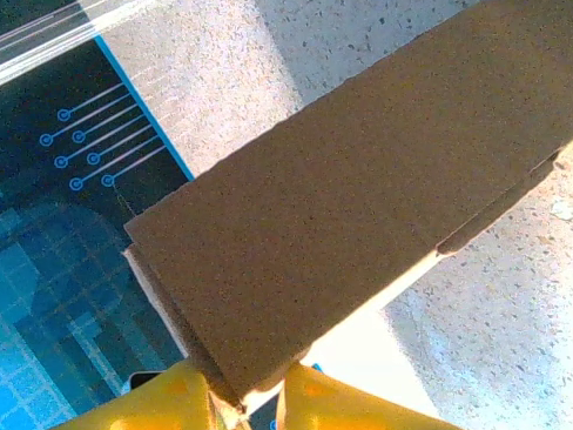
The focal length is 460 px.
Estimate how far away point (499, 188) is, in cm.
9.4
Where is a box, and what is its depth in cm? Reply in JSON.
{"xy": [314, 226], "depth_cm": 9.0}
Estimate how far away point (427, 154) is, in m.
0.096
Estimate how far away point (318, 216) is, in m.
0.091
